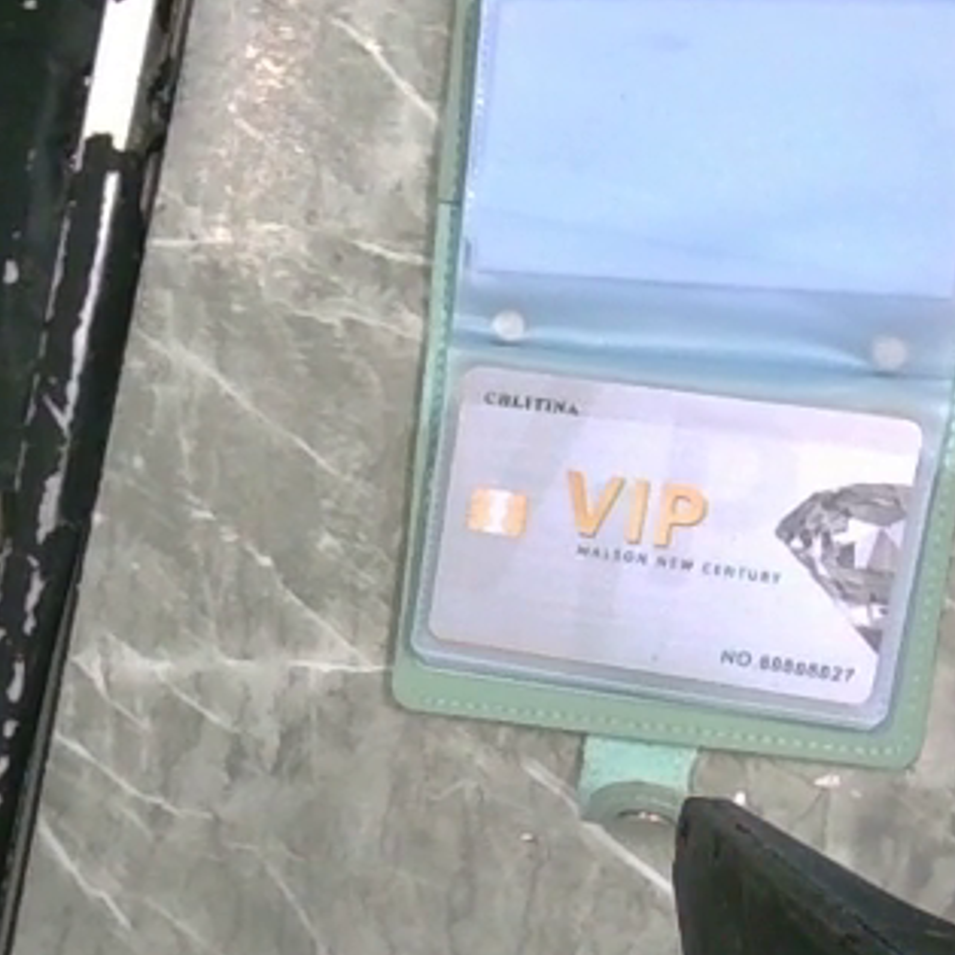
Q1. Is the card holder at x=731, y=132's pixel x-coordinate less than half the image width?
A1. no

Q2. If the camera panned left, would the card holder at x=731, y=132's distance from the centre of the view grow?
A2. yes

